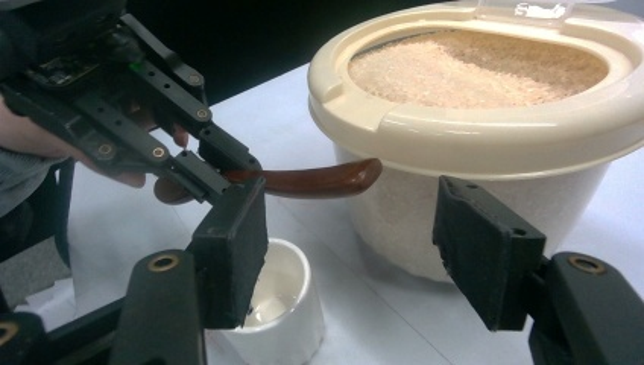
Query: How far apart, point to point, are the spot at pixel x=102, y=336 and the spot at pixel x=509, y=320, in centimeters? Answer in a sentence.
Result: Taking depth into account, the spot at pixel x=102, y=336 and the spot at pixel x=509, y=320 are 8.3 cm apart.
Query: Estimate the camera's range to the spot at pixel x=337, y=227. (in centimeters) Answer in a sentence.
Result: Looking through the camera, the spot at pixel x=337, y=227 is about 30.6 cm away.
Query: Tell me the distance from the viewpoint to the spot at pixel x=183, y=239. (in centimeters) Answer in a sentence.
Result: Along the camera's viewing axis, the spot at pixel x=183, y=239 is 32.7 cm out.
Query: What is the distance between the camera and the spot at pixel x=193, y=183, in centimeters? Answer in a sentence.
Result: The range from the camera to the spot at pixel x=193, y=183 is 16.0 cm.
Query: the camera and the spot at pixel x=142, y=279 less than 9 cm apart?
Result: Yes.
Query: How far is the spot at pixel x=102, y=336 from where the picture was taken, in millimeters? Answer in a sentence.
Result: Seen from the camera, the spot at pixel x=102, y=336 lies at a depth of 60 mm.
